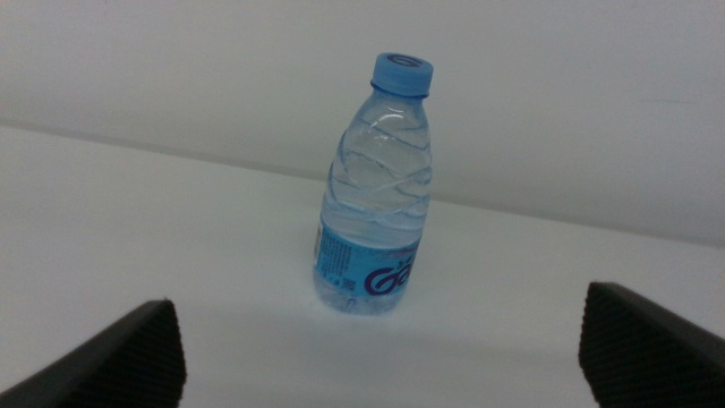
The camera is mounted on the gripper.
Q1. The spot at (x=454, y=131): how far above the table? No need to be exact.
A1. about 0.06 metres

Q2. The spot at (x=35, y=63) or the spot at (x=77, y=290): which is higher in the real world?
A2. the spot at (x=35, y=63)

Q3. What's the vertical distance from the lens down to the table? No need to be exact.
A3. about 0.23 metres

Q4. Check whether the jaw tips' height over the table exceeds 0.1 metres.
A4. yes

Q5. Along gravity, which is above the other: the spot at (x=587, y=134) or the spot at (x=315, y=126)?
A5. the spot at (x=587, y=134)

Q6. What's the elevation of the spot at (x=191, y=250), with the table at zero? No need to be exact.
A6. about 0.00 metres

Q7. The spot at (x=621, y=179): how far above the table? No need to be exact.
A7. about 0.04 metres

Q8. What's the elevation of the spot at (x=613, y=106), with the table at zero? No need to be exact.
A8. about 0.12 metres

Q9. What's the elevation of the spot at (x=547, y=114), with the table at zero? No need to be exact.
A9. about 0.10 metres

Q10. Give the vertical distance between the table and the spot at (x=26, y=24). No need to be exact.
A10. about 0.09 metres

